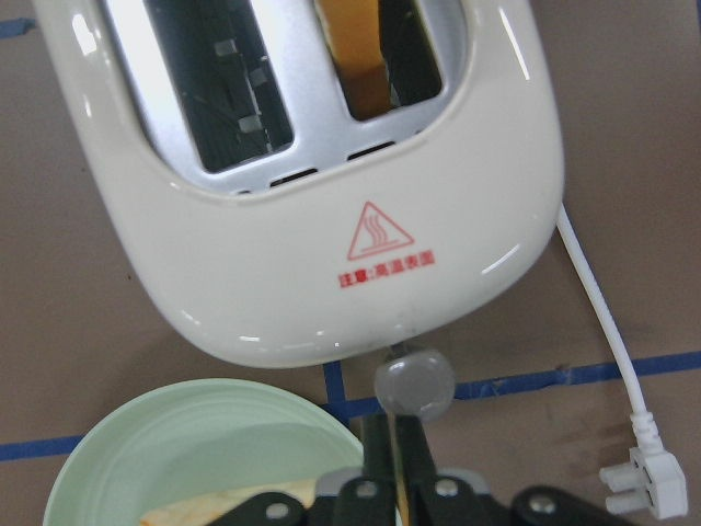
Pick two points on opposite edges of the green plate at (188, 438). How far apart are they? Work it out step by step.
Physical size ~ 15.3 cm
Edge pixels: (55, 481), (322, 410)
Size in pixels = sqrt((322 - 55)**2 + (481 - 410)**2) = 276 px
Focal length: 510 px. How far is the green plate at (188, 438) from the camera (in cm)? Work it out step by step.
Distance = focal length * physical size / size in pixels = 510 * 15.3 / 276 = 28.3 cm
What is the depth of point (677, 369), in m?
0.284
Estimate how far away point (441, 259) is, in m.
0.134
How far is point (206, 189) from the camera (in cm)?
13.5
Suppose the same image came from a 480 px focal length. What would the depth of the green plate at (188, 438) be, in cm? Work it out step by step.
Distance = focal length * physical size / size in pixels = 480 * 15.3 / 276 = 26.6 cm
